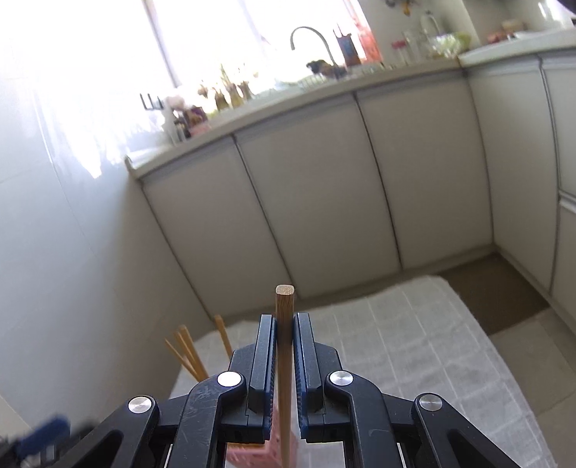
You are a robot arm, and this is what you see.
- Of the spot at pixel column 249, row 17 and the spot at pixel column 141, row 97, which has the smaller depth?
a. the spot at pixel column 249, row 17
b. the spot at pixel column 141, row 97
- b.
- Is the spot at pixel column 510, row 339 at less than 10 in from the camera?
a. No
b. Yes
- a.
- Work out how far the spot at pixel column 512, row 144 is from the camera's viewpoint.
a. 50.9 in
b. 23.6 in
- b.
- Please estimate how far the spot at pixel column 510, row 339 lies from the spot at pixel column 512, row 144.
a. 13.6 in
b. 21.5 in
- b.
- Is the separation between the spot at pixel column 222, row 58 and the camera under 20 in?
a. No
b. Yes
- a.
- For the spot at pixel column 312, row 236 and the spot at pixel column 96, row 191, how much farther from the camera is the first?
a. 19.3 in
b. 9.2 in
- b.
